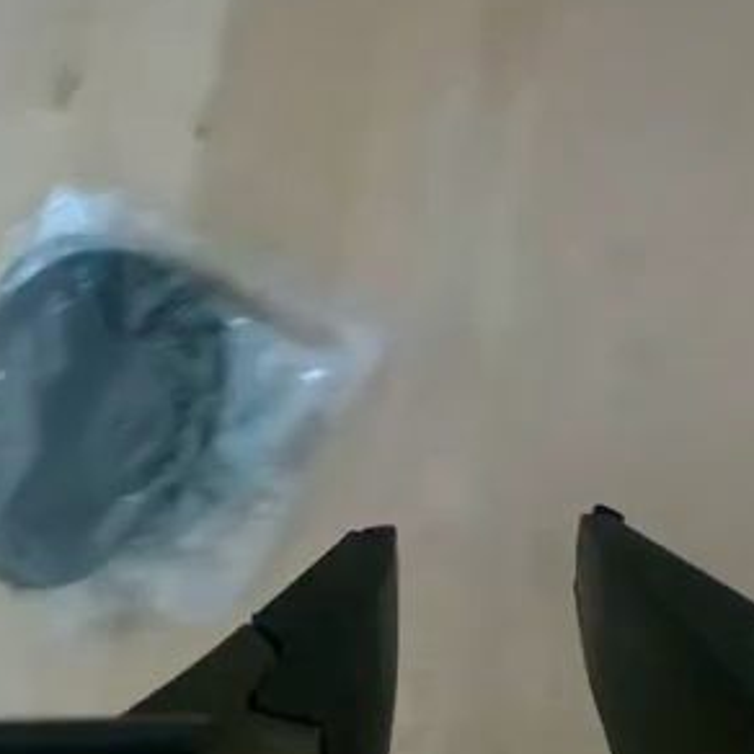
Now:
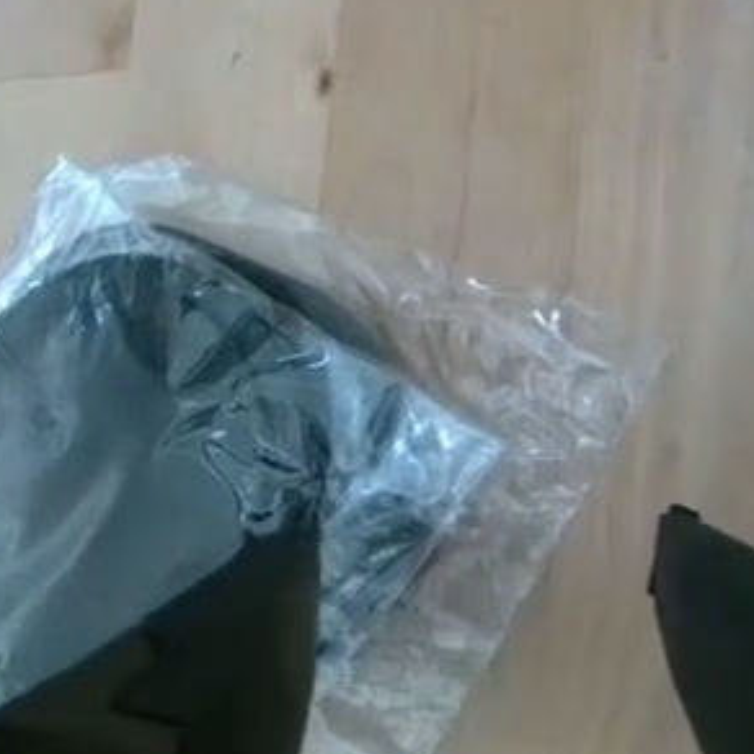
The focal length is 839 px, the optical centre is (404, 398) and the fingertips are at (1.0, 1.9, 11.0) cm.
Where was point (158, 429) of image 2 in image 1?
[118, 360]
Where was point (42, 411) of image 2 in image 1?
[45, 349]
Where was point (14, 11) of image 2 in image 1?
[0, 59]
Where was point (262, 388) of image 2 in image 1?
[178, 337]
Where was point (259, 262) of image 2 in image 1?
[173, 258]
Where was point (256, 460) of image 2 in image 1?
[179, 381]
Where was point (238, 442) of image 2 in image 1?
[170, 368]
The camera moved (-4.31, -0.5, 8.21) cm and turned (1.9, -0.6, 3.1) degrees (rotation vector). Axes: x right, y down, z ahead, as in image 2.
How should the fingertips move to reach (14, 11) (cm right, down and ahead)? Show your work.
Same point in image 1: (0, 59)
Lens distortion: small
Corrected for the turn = (0, 59) rotated by (-1.9, 0.6, -3.1) degrees = (-1, 114)
Disparity in y = 114 − 11 = 103 px
Pixels from centre = 114 − 398 = -284 px
Depth = (focal length × move down − pixels from centre × move ahead) / disparity = (839 × (-0.5) − (-284) × 8.21) / 103 = (-419.5 − (-2331.64)) / 103 = 1912.14 / 103 = 18.6 cm
Right of the camera = (x − centre x) × depth / focal length = (14 − 404) × 18.6 / 839 = -8.6 cm
Down from the camera = (y − centre y) × depth / focal length = (11 − 398) × 18.6 / 839 = -8.6 cm
From the fingertips = (right, down, depth) − fingertips = (-8.6, -8.6, 18.6) − (1.0, 1.9, 11.0) = (-9.6, -10.5, 7.6) cm
Would closing now pinch that exact spot? no
